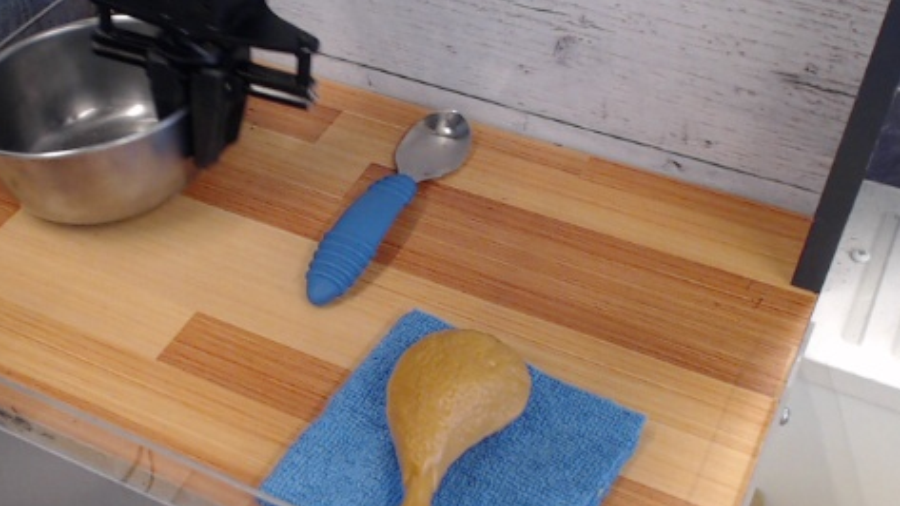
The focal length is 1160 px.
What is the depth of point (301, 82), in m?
0.470
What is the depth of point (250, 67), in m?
0.477
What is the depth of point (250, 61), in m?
0.481
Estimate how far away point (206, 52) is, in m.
0.485
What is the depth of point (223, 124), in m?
0.484
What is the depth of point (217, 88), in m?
0.473
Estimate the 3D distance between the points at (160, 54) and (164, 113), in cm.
2.7
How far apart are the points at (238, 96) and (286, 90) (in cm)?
2.2
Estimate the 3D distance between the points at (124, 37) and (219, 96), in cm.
5.3
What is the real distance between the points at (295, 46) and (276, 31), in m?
0.014
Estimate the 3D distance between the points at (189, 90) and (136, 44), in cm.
3.0
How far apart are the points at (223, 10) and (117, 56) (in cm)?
6.3
